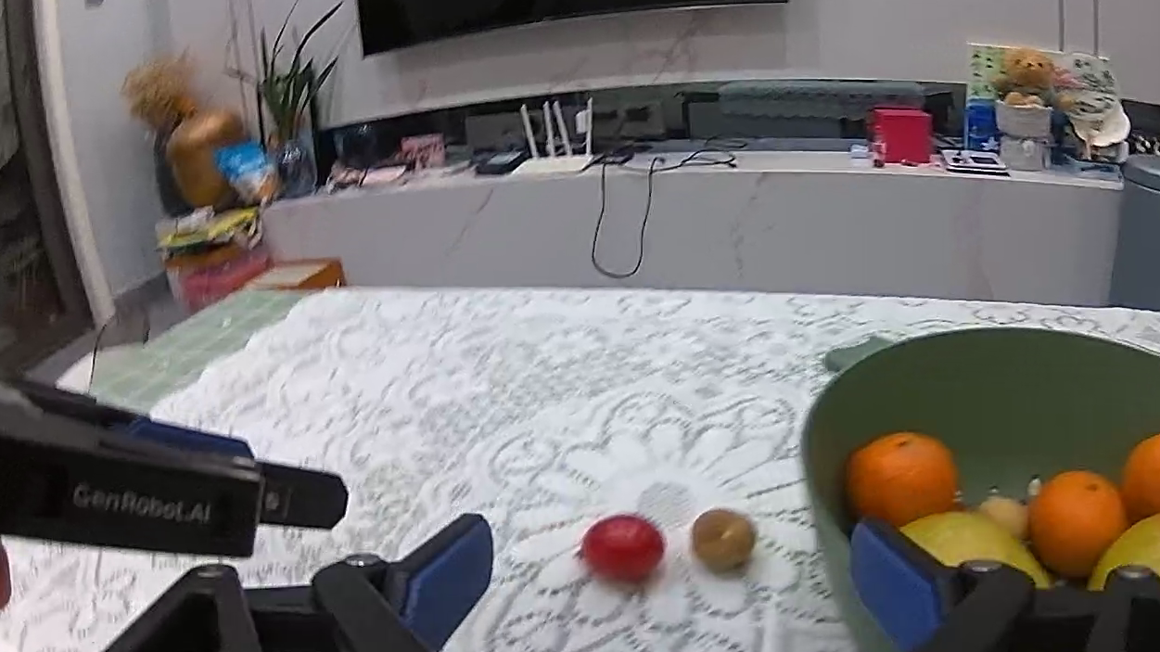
Operator: Which side of the larger yellow-orange fruit seen at 903,475, right or left in the camera view, faces away from the small red fruit seen at 619,546?
Robot: right
Operator: Does hugging the right side of the frame give less or more clearance from the bowl seen at 1021,403 than hugging the left side?
Robot: less
Operator: Suppose a fan blew on the bowl seen at 1021,403 from the side that faces away from the centre of the picture. Which way would it get pushed, left or right?
Robot: left
Operator: Does a tool sliding straight from the larger yellow-orange fruit seen at 903,475 to the small red fruit seen at 619,546 move toward the image's right edge?
Robot: no
